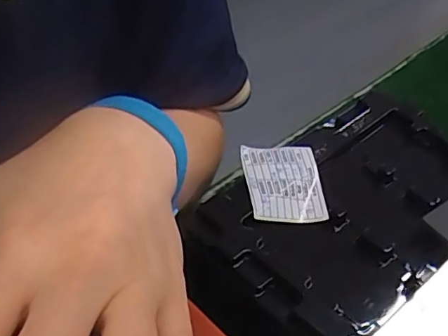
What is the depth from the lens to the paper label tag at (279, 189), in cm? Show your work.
Edge pixels: (241, 147), (328, 218)
Real span parallel to the image plane ~ 7.2 cm
Span in the image = sqrt((328 - 241)**2 + (218 - 147)**2) = 112 px
Focal length ~ 550 px
Distance = focal length * real span / span in the image = 550 * 7.2 / 112 = 35.4 cm
